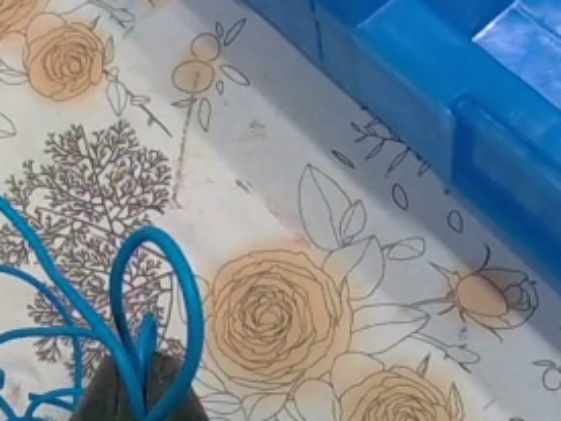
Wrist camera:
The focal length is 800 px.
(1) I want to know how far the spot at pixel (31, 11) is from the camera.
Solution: 258 mm
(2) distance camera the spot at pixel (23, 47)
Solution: 254 mm
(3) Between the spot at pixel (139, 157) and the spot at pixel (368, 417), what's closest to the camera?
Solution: The spot at pixel (368, 417)
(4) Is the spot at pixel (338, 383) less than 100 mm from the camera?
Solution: No
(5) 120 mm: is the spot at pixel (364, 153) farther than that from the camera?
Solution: Yes
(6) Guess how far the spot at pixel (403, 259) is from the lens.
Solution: 216 mm
